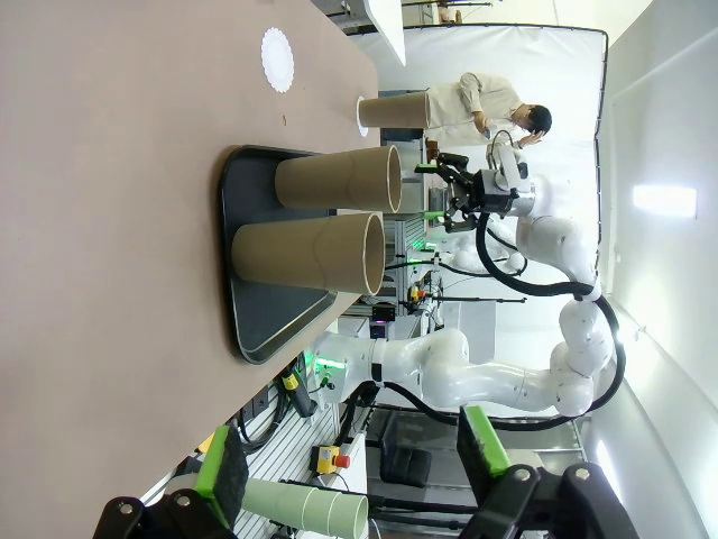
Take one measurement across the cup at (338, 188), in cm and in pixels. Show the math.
Physical size ≈ 6.8 cm
Endpoints: (338, 153), (338, 207)
Size in the image = 207 − 153 = 54 px
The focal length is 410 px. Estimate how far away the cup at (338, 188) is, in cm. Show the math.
Depth = focal length × physical size / size in the image = 410 × 6.8 / 54 = 51.6 cm
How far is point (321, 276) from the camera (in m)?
0.405
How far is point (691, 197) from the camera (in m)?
2.005
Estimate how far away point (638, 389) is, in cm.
256.9
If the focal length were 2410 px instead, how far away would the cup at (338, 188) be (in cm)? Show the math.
Depth = focal length × physical size / size in the image = 2410 × 6.8 / 54 = 303.5 cm
